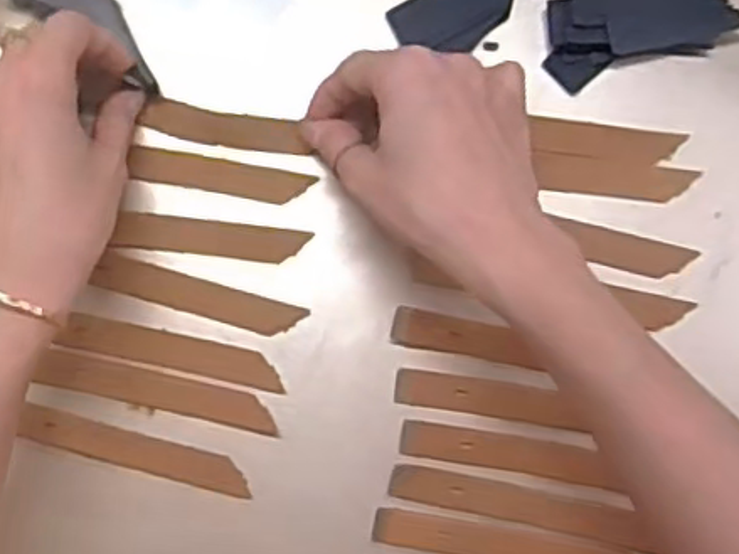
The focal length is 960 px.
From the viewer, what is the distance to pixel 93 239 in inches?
15.24

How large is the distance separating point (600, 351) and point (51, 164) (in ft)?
0.73

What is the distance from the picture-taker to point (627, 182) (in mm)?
467

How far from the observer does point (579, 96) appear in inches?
18.54

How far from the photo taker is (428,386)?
1.459ft

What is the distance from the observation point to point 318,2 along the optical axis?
47.2 centimetres

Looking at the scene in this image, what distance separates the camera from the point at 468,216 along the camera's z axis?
370mm

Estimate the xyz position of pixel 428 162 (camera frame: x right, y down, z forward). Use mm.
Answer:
(22, -44, 376)

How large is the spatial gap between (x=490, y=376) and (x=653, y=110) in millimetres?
149

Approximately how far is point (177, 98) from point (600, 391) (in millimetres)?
242

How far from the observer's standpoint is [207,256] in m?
0.45

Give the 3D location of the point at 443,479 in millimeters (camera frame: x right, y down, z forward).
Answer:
(33, 93, 438)

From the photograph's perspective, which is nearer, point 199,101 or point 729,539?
point 729,539

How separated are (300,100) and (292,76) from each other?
1.4 cm

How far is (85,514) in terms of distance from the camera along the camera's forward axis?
429mm

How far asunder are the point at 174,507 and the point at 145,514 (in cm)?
1.4

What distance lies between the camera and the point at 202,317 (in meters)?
0.45

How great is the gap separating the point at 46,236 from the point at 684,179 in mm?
292

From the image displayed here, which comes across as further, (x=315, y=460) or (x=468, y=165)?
(x=315, y=460)

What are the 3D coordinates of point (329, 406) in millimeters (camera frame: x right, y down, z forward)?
(-20, 61, 441)
